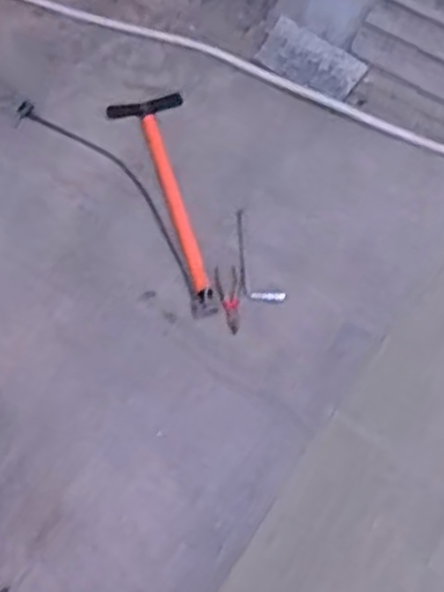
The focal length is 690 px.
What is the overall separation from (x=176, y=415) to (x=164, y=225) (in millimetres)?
453

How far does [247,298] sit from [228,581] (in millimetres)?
593

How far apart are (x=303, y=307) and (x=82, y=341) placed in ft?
1.599

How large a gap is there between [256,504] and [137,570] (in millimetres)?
259

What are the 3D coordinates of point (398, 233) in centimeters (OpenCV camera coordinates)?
(40.1, -14.3, 161.4)

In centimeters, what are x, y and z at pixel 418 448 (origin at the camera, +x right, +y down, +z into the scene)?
(38.9, 30.4, 138.5)

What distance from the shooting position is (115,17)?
6.178ft

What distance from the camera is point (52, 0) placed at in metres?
1.868

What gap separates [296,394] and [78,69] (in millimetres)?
992

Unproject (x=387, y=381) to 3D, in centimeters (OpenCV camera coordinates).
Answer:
(34.4, 17.9, 146.2)

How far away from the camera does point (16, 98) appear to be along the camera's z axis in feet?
5.629

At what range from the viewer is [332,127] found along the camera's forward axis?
170.3 centimetres

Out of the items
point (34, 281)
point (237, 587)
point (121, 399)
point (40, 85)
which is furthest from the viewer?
point (40, 85)

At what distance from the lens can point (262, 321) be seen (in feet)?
4.949

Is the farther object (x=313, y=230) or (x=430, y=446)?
(x=313, y=230)

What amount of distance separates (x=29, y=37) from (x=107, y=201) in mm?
523

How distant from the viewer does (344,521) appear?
1311 millimetres

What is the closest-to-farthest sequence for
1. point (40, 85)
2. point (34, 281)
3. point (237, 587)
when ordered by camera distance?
point (237, 587), point (34, 281), point (40, 85)

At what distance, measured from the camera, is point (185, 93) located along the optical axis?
1.764 meters

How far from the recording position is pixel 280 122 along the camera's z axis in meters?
1.723

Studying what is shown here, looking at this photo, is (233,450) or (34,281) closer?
(233,450)

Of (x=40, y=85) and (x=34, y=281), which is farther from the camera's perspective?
(x=40, y=85)

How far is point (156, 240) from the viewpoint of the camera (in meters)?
1.569
